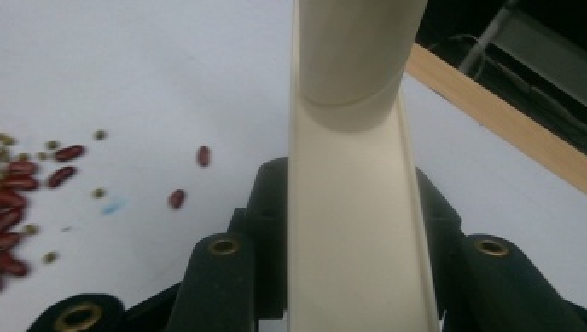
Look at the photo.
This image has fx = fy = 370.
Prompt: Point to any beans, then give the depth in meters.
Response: (4, 196), 0.185 m

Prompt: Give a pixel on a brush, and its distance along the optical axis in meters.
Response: I don't see a brush.

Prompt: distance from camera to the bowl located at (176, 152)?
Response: I can't answer that: there isn't a bowl in the photo.

